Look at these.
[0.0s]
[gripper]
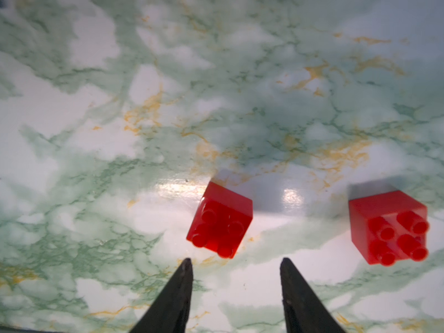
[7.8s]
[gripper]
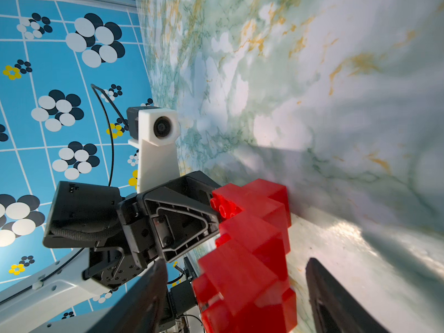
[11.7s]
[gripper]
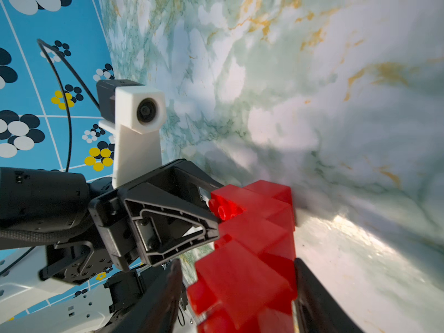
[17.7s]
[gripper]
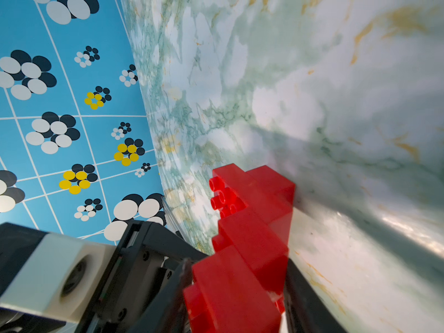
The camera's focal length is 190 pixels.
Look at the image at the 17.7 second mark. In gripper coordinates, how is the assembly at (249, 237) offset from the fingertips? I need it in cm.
right: 0.7 cm / up: 2.5 cm / back: 0.3 cm
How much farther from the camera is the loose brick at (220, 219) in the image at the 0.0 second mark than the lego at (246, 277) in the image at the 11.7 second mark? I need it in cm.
3.4 cm
